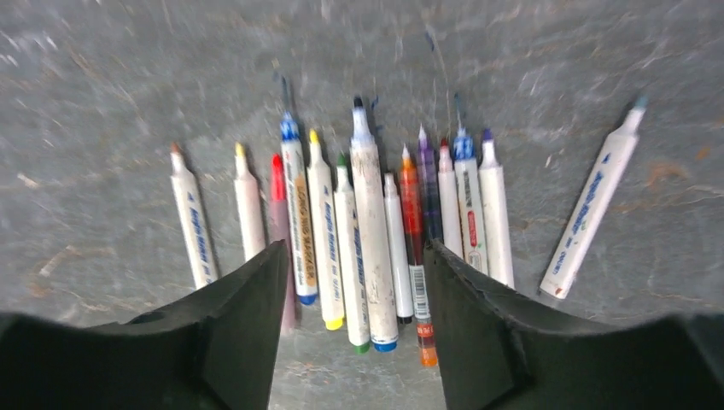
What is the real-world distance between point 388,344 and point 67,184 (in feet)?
0.746

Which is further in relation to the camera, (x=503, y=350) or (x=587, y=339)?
(x=503, y=350)

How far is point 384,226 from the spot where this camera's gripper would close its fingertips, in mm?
52

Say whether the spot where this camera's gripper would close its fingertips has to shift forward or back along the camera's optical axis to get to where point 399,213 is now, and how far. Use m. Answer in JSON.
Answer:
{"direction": "forward", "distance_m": 0.049}

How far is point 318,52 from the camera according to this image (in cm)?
20.2

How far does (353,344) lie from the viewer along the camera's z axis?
0.219 m

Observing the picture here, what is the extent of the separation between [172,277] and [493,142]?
0.681 ft

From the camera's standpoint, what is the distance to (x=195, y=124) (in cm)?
21.8

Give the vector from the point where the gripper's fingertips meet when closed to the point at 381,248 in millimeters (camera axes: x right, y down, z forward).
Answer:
(13, 6, 49)

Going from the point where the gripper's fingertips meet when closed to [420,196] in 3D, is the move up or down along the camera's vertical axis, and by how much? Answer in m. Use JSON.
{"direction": "up", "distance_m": 0.022}

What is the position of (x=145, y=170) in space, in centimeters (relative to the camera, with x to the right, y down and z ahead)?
(-13.3, -2.2, 22.7)

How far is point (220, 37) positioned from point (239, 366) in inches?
7.38

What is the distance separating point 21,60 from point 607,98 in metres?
0.343

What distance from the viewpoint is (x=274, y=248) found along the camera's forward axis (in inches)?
5.18

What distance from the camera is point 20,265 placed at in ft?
0.823

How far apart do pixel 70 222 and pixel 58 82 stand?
8.9 cm

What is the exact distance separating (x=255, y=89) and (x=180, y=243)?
10.6cm

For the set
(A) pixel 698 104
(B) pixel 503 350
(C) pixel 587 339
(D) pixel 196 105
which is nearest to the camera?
(C) pixel 587 339

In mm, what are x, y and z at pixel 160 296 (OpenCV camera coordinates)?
(-128, 58, 236)

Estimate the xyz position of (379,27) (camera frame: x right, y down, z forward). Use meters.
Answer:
(0.010, -0.095, 0.195)

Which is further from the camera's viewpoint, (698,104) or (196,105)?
(196,105)

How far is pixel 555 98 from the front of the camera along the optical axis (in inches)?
7.31

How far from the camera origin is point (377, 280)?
0.654ft

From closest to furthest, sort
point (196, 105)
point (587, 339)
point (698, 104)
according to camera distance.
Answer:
point (587, 339) → point (698, 104) → point (196, 105)

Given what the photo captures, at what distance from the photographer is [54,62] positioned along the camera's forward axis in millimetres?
229

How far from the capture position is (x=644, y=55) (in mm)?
177

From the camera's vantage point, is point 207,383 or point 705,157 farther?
point 705,157
